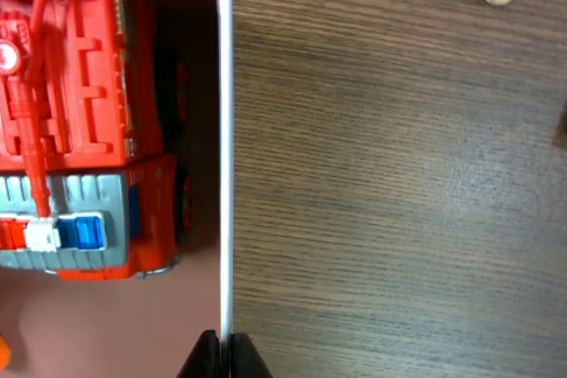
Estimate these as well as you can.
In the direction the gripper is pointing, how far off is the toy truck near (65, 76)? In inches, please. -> 1.0 inches
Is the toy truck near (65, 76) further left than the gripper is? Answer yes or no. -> yes
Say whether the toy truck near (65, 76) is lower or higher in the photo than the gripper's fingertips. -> higher
